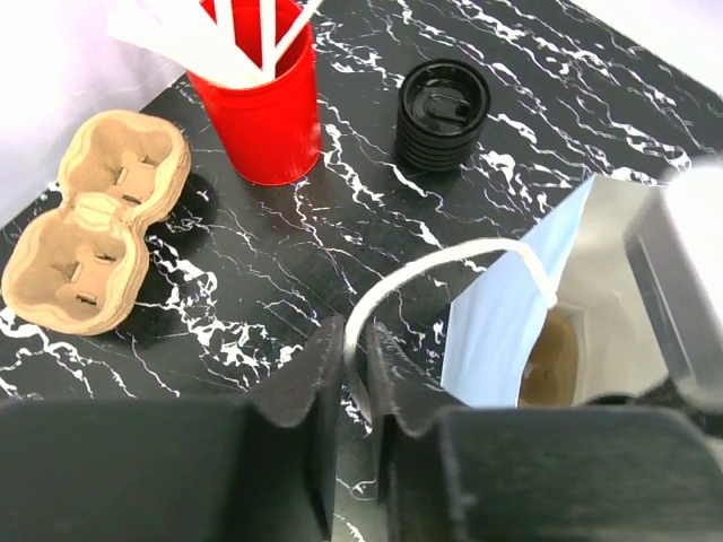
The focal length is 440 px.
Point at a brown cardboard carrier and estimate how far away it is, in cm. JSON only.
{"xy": [76, 270], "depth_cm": 41.9}
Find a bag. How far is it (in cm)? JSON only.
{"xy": [595, 349], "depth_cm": 38.1}
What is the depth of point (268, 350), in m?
0.431
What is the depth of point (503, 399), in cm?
21.1
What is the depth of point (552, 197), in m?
0.490
